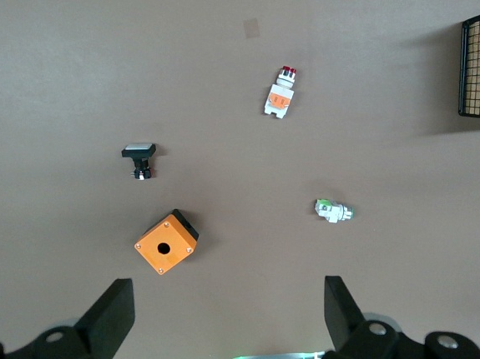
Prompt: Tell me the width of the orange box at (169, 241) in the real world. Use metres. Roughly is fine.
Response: 0.09m

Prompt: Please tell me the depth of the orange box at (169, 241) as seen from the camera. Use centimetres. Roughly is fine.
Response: 55cm

